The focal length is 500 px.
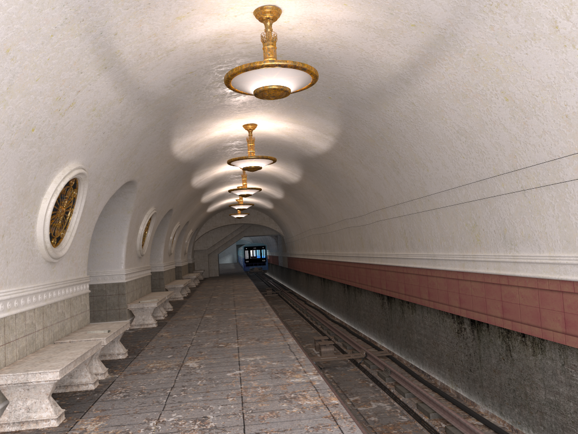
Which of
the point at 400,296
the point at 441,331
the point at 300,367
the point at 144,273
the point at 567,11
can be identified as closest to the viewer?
the point at 567,11

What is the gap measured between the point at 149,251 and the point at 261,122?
541 cm

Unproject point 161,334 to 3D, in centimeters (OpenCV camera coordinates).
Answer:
(-239, 220, 941)

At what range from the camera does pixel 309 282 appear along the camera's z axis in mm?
22941

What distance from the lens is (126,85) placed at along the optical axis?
5752 mm

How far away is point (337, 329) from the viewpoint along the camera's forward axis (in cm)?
1357

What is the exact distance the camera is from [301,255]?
78.8 ft

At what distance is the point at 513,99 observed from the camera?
16.4ft

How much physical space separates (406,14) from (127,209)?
6.97 m

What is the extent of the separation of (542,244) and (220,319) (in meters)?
7.23

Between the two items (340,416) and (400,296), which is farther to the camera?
(400,296)

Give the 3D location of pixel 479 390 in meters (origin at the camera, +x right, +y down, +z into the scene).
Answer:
(2.78, 2.53, 7.31)

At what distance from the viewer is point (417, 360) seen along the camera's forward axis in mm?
9744

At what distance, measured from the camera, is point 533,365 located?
594 cm

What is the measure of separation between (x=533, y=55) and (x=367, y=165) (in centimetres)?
551

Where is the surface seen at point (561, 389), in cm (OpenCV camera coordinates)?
(297, 188, 546)

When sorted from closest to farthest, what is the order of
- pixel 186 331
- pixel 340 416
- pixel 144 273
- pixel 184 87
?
pixel 340 416 → pixel 184 87 → pixel 186 331 → pixel 144 273

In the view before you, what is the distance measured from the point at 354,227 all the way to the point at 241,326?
188 inches

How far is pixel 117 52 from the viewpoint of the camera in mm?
4949

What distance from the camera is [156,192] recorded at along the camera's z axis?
1147 cm

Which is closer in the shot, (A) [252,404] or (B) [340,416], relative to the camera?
(B) [340,416]

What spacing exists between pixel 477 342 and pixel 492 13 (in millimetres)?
4753

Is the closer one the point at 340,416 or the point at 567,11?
the point at 567,11
